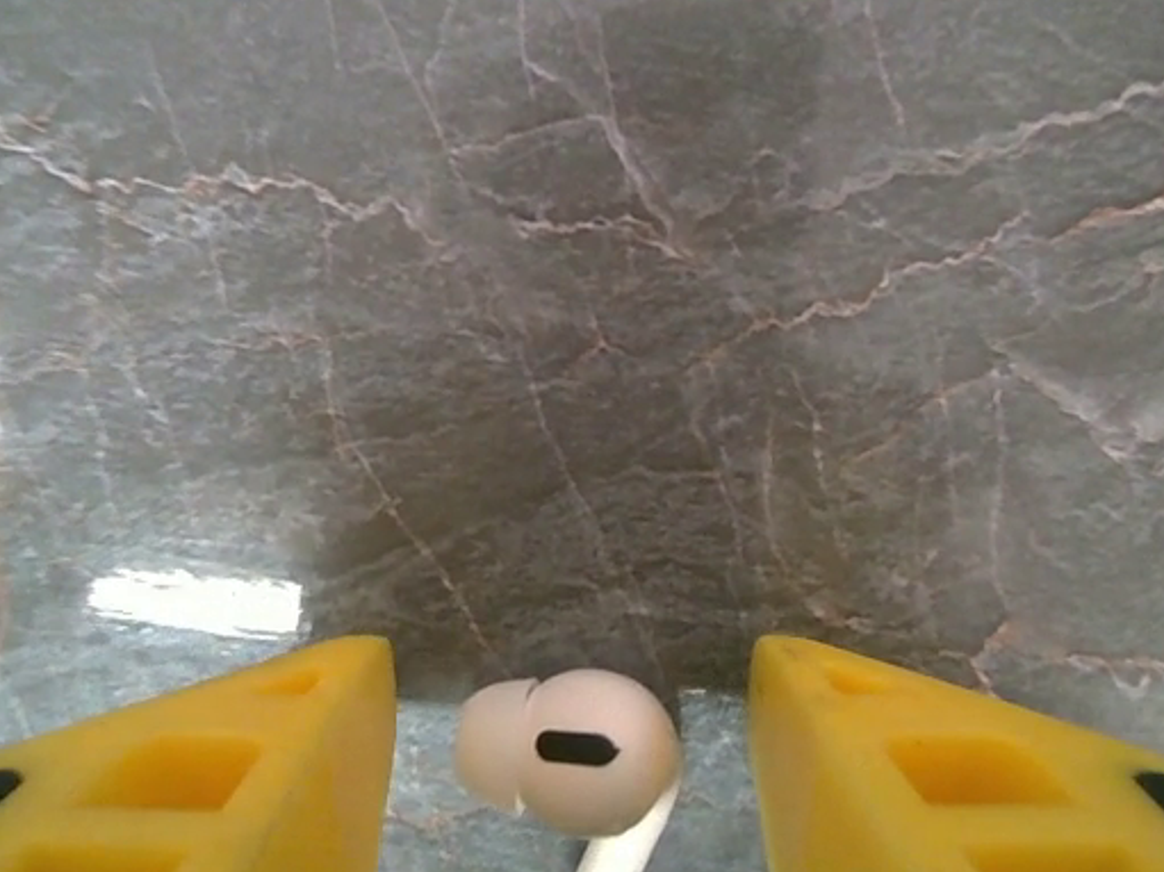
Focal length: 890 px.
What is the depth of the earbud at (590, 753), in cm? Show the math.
Physical size ≈ 2.2 cm
Opposite edges: (456, 753), (679, 753)
Size in pixels = 679 − 456 = 223 px
Depth = focal length × physical size ÷ size in pixels = 890 × 2.2 ÷ 223 = 8.8 cm
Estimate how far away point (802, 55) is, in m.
0.079
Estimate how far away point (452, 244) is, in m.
0.085
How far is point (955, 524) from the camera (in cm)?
8.7
